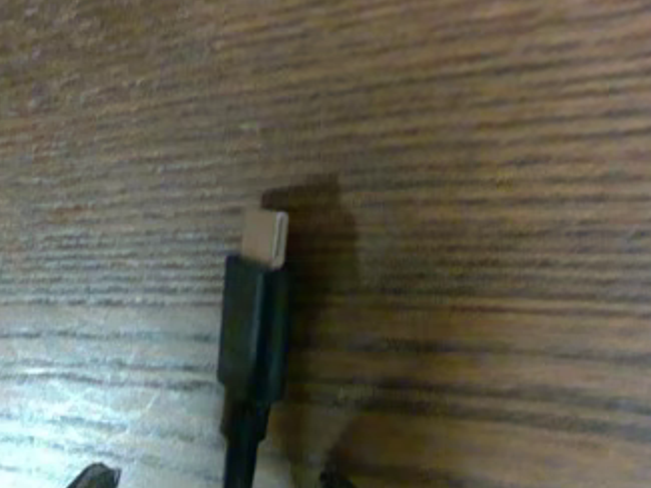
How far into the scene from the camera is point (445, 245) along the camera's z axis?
8.4 centimetres

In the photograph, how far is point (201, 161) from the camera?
9.1 cm

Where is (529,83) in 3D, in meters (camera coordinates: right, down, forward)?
(0.022, -0.018, 0.077)

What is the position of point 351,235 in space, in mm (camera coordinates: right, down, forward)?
(3, -1, 87)

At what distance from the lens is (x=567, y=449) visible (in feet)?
0.281

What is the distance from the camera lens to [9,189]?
0.339ft

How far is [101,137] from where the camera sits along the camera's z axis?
0.313ft

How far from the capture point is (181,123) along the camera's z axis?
0.091m

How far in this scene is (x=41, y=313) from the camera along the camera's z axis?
10.8 cm

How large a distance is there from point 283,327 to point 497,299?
0.027 m

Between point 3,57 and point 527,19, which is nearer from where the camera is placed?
point 527,19

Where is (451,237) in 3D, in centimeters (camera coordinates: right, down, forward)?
(1.5, -0.1, 8.3)

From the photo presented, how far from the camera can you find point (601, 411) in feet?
0.273

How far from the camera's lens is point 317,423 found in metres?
0.095

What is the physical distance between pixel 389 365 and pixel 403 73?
38mm

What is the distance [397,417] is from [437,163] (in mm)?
35

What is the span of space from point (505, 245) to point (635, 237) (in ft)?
0.044

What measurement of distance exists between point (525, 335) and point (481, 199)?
0.69 inches

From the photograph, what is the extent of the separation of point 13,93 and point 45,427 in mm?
61
